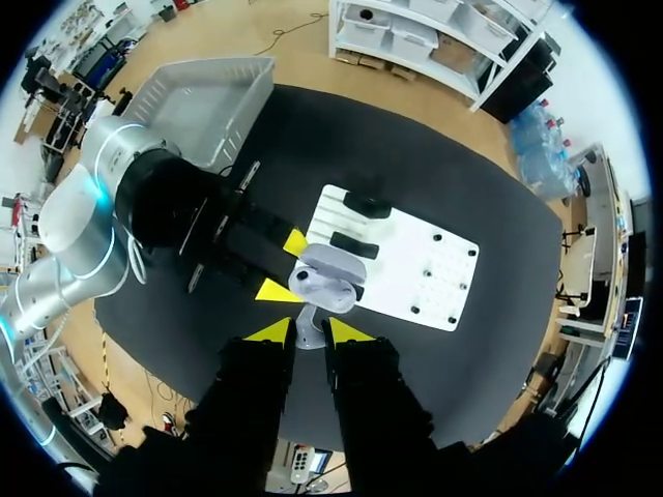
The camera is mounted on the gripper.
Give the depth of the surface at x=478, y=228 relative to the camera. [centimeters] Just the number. 32.7
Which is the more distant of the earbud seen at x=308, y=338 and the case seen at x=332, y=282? case
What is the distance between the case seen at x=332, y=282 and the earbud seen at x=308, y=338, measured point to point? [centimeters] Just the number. 5.6
